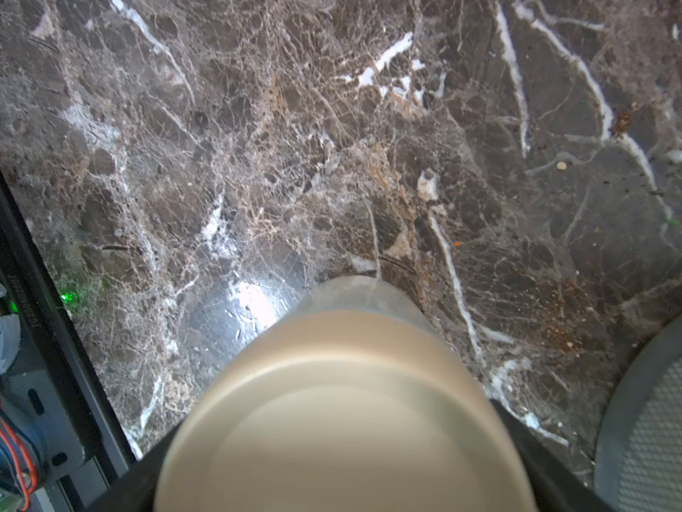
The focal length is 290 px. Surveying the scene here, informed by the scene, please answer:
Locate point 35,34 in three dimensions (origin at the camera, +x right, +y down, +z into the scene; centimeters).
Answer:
(-18.9, -12.8, 18.0)

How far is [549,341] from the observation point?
0.161 metres

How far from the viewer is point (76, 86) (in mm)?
179

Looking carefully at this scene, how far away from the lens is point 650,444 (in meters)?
0.132

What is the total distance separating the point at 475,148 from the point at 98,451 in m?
0.287

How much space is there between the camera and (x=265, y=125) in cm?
17.0

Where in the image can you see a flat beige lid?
[345, 425]

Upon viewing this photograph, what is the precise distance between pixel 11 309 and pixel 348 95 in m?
0.231

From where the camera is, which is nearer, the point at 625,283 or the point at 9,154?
the point at 625,283

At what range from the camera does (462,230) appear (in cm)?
16.2

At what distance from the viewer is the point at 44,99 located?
18.1cm

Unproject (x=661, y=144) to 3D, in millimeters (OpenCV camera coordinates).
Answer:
(176, -57, 153)

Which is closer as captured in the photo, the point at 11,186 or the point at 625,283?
the point at 625,283

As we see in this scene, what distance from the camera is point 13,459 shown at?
6.57 inches

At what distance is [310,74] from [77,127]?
0.485 ft

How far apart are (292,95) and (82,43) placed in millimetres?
135

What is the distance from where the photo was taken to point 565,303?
159 mm
